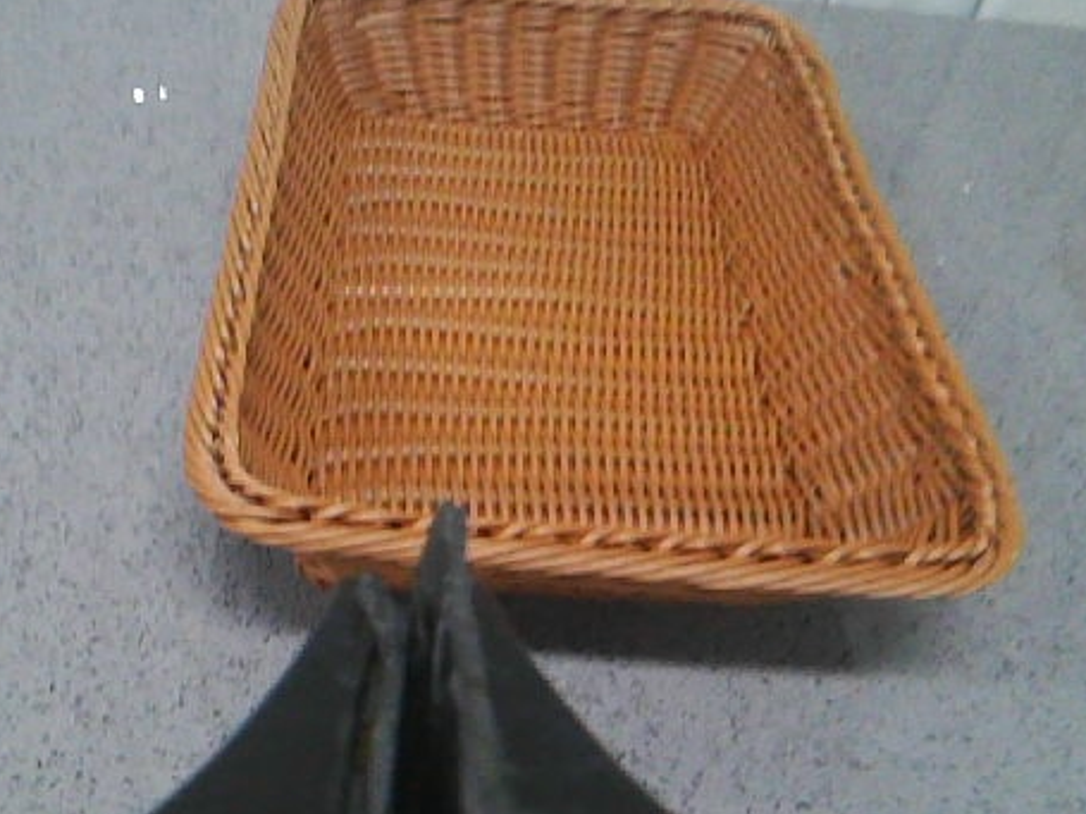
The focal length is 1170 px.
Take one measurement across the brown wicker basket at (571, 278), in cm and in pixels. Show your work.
Real span ≈ 24.2 cm
Opposite edges: (222, 269), (929, 306)
Span in pixels = √((929 - 222)² + (306 - 269)²) = 708 px
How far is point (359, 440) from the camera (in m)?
0.411
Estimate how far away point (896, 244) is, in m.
0.432
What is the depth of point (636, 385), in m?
0.442
